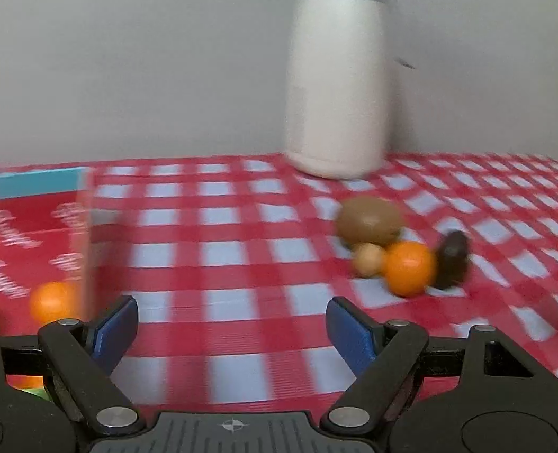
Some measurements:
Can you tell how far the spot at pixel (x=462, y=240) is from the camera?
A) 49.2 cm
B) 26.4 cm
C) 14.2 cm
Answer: B
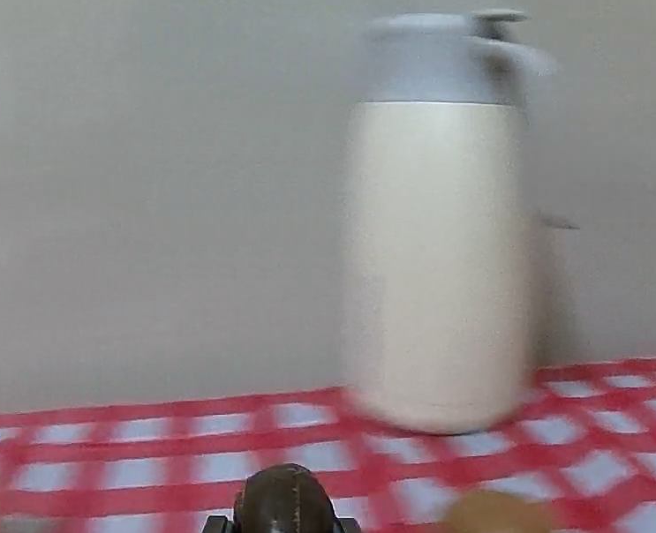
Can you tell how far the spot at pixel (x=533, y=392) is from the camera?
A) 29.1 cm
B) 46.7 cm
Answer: B
